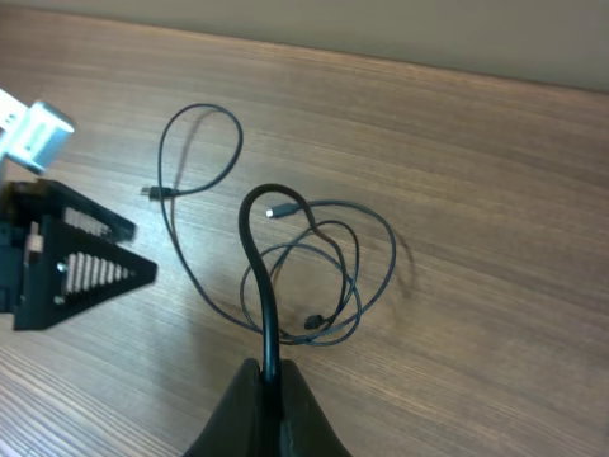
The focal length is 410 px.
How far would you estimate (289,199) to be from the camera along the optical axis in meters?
0.487

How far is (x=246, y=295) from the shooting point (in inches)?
17.97

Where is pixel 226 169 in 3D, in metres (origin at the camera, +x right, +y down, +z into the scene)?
(-0.099, -0.074, 0.513)

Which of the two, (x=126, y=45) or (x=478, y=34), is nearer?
(x=478, y=34)

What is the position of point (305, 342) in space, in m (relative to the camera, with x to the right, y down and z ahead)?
(0.000, 0.118, 0.431)

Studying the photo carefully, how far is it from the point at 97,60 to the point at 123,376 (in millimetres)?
480

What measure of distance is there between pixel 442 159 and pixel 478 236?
0.318 ft

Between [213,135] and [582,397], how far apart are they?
1.579 ft

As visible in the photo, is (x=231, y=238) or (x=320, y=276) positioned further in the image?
(x=231, y=238)

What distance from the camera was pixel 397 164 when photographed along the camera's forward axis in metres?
0.483

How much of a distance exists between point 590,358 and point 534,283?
0.077 metres

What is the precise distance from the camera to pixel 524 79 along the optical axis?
49.6cm

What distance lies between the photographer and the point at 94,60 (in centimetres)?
61.8

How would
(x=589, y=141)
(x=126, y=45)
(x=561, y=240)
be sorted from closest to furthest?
1. (x=561, y=240)
2. (x=589, y=141)
3. (x=126, y=45)

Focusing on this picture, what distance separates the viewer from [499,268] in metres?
0.430

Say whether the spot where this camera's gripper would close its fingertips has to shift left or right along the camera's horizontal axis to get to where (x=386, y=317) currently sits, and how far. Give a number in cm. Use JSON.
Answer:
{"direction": "right", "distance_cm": 9.1}

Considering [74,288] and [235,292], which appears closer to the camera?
[74,288]

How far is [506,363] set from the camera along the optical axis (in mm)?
400

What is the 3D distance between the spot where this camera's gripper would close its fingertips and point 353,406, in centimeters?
34.4

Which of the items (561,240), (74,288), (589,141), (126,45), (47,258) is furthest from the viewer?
(126,45)

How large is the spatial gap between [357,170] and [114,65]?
0.414 m

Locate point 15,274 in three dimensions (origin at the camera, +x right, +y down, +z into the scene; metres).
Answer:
(-0.171, 0.028, 0.229)

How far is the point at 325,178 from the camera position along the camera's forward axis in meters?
0.491

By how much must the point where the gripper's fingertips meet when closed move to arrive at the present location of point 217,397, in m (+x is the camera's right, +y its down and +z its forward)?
(-0.083, 0.143, 0.330)

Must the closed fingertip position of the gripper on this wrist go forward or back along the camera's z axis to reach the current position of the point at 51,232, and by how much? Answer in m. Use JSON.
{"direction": "forward", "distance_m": 0.128}

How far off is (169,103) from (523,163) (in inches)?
17.75

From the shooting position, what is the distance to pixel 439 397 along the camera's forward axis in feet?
1.305
